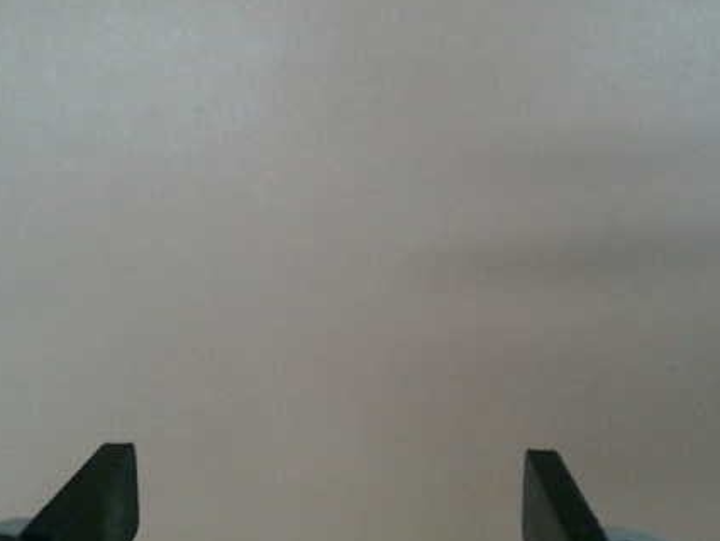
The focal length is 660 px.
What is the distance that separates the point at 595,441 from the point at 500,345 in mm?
144

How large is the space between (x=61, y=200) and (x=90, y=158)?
50 millimetres

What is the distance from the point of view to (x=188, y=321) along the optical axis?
0.640 meters

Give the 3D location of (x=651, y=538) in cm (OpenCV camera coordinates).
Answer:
(30.4, 27.9, 69.1)

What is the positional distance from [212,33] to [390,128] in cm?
18.0

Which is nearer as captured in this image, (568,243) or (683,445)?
(568,243)

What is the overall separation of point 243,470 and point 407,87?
0.411m

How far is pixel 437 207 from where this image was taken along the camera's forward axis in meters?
0.612

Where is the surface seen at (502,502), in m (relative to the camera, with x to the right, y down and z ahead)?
(0.146, 0.237, 0.682)

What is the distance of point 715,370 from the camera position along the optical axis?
2.121 feet

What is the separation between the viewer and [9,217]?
2.028 ft

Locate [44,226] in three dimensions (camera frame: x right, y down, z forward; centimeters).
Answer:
(-29.6, -4.2, 62.0)

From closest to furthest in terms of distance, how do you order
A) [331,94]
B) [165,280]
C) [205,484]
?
[331,94] → [165,280] → [205,484]

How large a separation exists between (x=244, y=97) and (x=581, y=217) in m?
0.332

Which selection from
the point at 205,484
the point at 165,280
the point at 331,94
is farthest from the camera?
the point at 205,484

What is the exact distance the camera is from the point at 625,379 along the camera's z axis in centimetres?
64.9

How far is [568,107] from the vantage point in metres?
0.589

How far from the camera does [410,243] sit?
620 mm

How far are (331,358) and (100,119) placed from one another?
31.0cm

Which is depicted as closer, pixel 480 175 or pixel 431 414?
pixel 480 175

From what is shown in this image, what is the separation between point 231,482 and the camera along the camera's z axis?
2.235 ft

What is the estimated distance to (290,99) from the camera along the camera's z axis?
1.936 feet

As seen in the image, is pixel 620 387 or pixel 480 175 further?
pixel 620 387
